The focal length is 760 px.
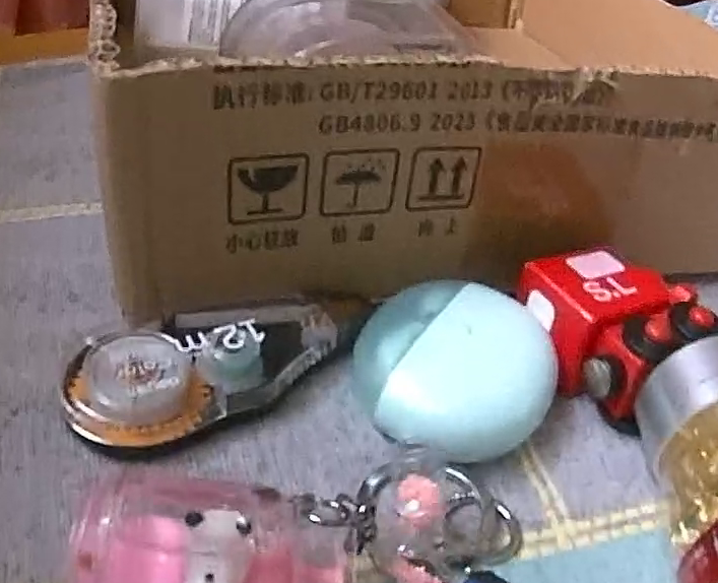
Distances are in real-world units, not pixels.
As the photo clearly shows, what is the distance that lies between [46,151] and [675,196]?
0.23 meters

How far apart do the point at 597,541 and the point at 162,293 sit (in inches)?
5.09

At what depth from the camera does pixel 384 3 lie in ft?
0.67

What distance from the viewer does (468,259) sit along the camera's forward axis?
0.737 feet

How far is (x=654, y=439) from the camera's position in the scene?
0.578 feet

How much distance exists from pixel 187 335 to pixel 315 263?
41 millimetres

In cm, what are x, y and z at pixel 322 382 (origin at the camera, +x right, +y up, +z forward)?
(-1.0, -2.4, 19.9)

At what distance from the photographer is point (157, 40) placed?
0.29m

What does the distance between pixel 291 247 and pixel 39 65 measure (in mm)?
231

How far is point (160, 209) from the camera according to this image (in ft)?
0.60

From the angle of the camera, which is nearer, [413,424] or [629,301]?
[413,424]

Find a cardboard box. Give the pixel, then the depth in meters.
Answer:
(473,193), 0.210 meters

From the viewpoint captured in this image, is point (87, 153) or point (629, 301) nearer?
point (629, 301)

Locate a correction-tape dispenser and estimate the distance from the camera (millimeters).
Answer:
[188, 378], 182 millimeters

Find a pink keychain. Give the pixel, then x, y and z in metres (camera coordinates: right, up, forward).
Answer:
(207, 570), at (-0.024, -0.046, 0.116)

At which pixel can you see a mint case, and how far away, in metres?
(457,372), 0.179 metres

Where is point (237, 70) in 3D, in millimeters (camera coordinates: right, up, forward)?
(-26, 51, 166)

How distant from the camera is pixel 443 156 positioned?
0.20 m

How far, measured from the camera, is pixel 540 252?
232mm

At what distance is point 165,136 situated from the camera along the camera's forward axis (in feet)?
0.56

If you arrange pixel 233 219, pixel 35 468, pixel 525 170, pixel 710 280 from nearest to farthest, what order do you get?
pixel 35 468
pixel 233 219
pixel 525 170
pixel 710 280

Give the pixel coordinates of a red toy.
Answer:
[613,325]
